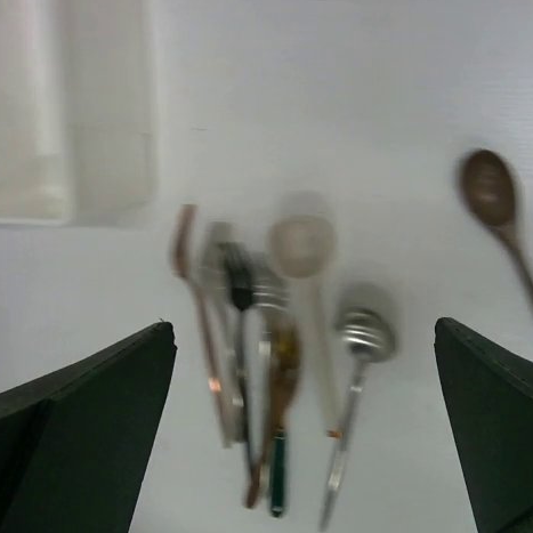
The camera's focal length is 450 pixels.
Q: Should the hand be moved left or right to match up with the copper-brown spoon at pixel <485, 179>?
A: right
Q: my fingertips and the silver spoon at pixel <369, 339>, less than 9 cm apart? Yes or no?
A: no
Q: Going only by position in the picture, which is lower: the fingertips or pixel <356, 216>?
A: the fingertips
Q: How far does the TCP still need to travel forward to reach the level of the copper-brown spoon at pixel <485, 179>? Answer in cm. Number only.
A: 13.1
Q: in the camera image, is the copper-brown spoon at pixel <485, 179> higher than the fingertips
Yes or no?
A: yes
